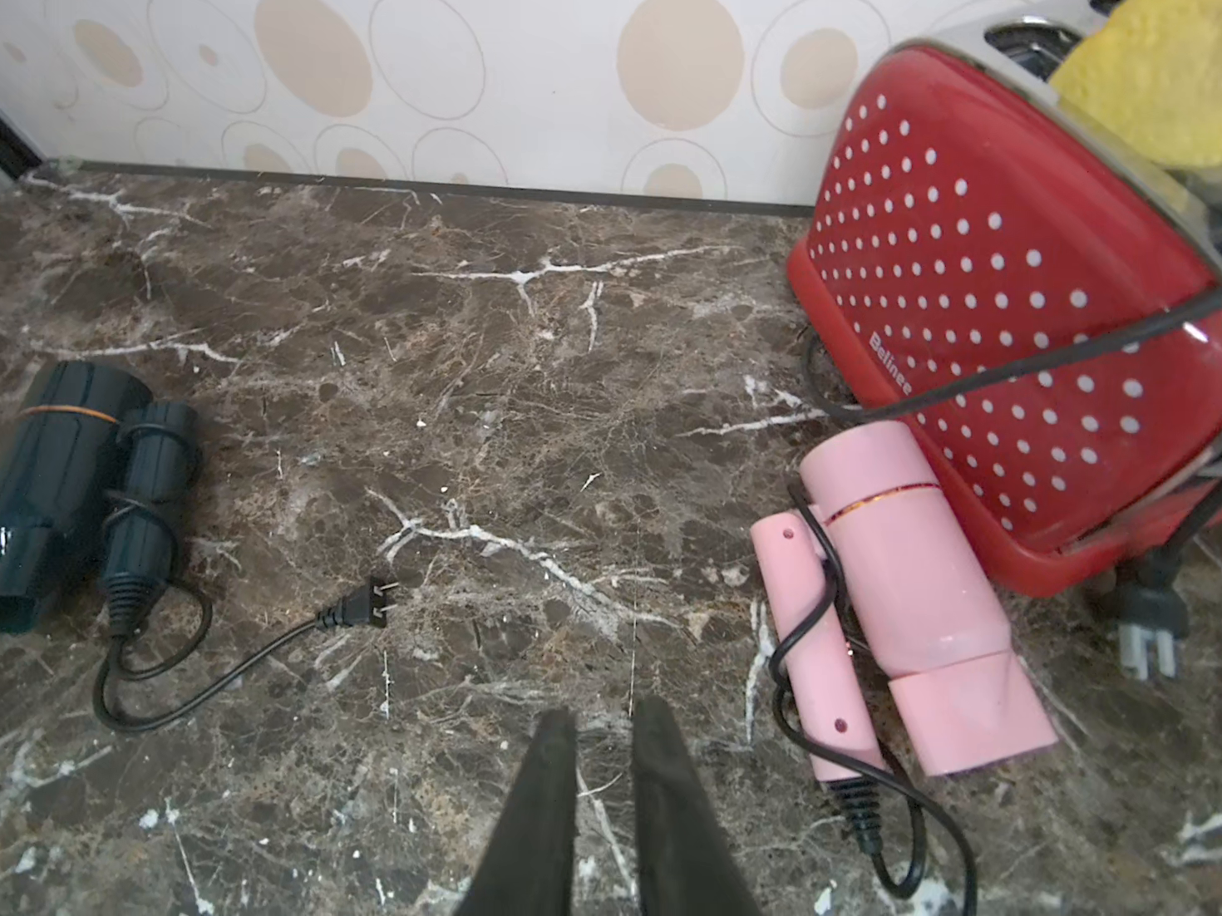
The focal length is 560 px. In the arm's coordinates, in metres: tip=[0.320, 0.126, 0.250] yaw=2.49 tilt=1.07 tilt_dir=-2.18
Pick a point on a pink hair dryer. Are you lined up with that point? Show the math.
Pink hair dryer: at (926, 606)
Going straight down, the gripper lands at: (642, 794)
Offset right in the image ≈ 0.144 m
Offset up in the image ≈ 0.072 m
Image right, in the arm's axes = (cos(yaw), sin(yaw)) = (cos(2.49), sin(2.49)) = (-0.795, 0.606)
Image up, in the arm's axes = (-sin(yaw), cos(yaw)) = (-0.606, -0.795)
Move = offset right × image right + offset up × image up = 0.144 × (-0.795, 0.606) + 0.072 × (-0.606, -0.795) = (-0.158, 0.030) m
Goal = tip + move = (0.320, 0.126) + (-0.158, 0.030) = (0.162, 0.156) m
Length of the move = √((-0.158)² + 0.030²) = 0.161 m
Lined up (within 0.02 m)? 0.161 ≥ 0.02, so no
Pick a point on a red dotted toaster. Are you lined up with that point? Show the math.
Red dotted toaster: at (998, 235)
Going straight down, the gripper lands at: (642, 794)
Offset right in the image ≈ 0.172 m
Offset up in the image ≈ 0.195 m
Image right, in the arm's axes = (cos(yaw), sin(yaw)) = (cos(2.49), sin(2.49)) = (-0.795, 0.606)
Image up, in the arm's axes = (-sin(yaw), cos(yaw)) = (-0.606, -0.795)
Move = offset right × image right + offset up × image up = 0.172 × (-0.795, 0.606) + 0.195 × (-0.606, -0.795) = (-0.255, -0.051) m
Goal = tip + move = (0.320, 0.126) + (-0.255, -0.051) = (0.065, 0.075) m
Length of the move = √((-0.255)² + (-0.051)²) = 0.260 m
Lined up (within 0.02 m)? 0.260 ≥ 0.02, so no
